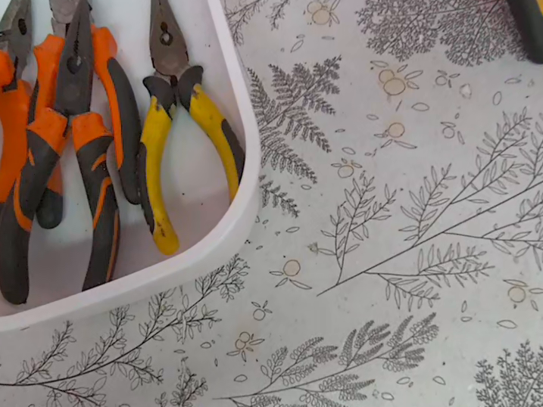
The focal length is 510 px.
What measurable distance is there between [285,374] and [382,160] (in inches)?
4.29

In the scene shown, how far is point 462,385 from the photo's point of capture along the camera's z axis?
22.3cm

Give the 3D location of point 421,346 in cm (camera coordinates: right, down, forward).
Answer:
(6.8, 6.2, 23.0)

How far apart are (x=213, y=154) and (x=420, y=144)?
10.7 centimetres

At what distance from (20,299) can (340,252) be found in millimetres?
157

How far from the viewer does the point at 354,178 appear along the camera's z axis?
25.7cm

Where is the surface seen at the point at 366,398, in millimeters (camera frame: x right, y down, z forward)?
(43, 83, 228)

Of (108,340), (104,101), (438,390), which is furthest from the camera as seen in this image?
(104,101)

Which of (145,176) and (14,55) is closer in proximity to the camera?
(145,176)

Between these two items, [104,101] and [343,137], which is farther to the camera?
[104,101]

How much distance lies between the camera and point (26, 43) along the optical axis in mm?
308

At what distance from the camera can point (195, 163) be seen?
274 millimetres

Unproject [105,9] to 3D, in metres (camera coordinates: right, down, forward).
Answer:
(-0.101, -0.110, 0.313)

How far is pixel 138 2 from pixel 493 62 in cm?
20.4

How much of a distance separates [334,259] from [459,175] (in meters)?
0.07

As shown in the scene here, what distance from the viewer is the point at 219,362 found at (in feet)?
0.80

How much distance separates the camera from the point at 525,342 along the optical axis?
22.3 cm

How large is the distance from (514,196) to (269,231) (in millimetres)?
119

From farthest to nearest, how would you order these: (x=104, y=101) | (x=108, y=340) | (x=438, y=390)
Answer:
(x=104, y=101) → (x=108, y=340) → (x=438, y=390)

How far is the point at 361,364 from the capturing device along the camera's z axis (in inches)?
9.14

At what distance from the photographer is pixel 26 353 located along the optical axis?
0.26m

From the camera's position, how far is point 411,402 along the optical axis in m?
0.22

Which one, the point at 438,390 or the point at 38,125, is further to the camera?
the point at 38,125
